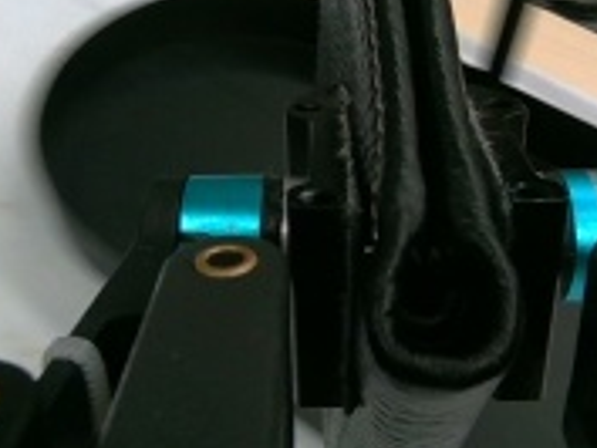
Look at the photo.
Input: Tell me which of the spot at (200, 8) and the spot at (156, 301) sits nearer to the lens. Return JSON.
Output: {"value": "spot at (156, 301)"}
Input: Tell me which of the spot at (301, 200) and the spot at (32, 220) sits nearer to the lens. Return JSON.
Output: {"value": "spot at (301, 200)"}
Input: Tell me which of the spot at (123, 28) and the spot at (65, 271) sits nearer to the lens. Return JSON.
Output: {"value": "spot at (65, 271)"}
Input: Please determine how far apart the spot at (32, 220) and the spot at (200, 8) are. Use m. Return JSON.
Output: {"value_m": 0.118}
